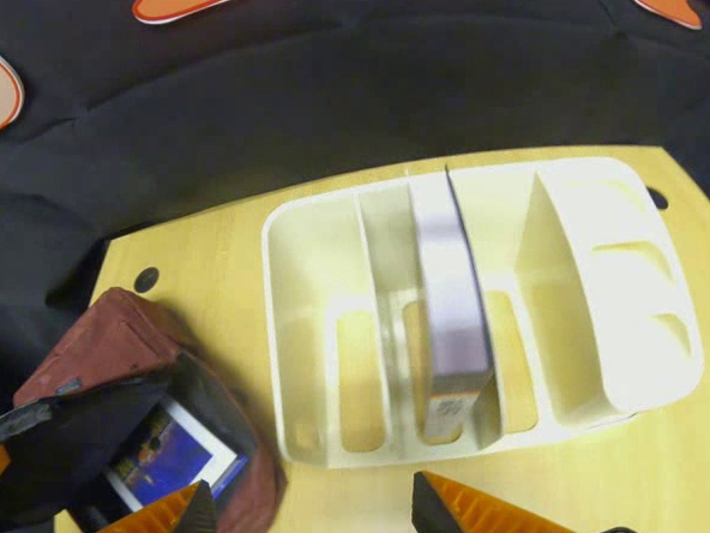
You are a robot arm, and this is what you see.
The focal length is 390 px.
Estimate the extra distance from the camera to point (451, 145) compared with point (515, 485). 221 millimeters.
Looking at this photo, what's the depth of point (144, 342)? 385 millimeters.
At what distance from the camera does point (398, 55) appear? 356 millimeters.
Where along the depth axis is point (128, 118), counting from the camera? 388 millimeters.
